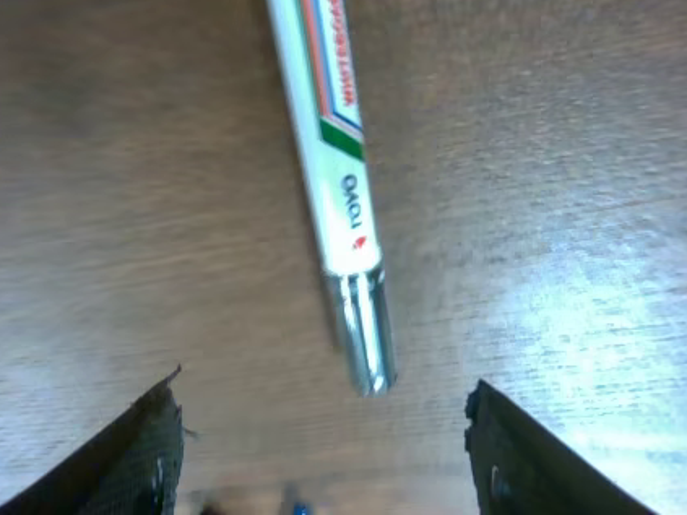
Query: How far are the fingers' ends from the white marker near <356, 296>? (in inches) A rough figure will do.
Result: 2
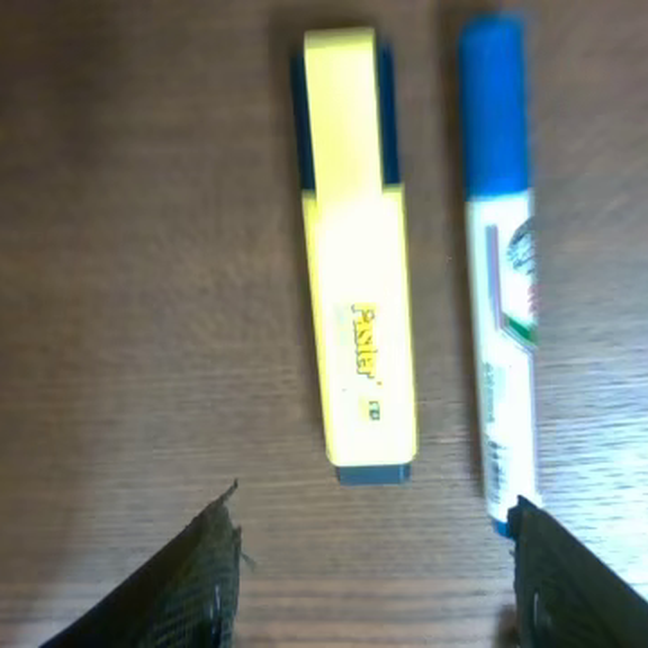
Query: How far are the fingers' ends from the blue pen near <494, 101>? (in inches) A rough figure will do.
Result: 4
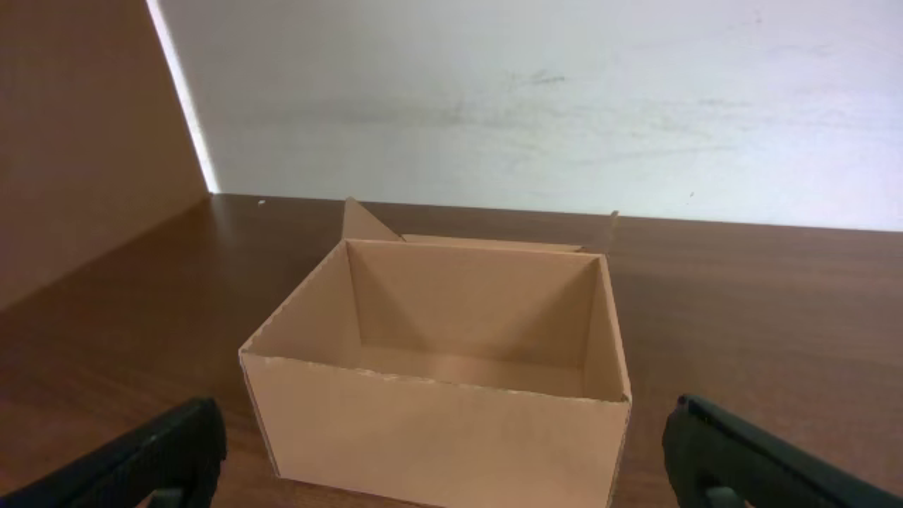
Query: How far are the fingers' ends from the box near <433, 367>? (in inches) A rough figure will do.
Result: 11
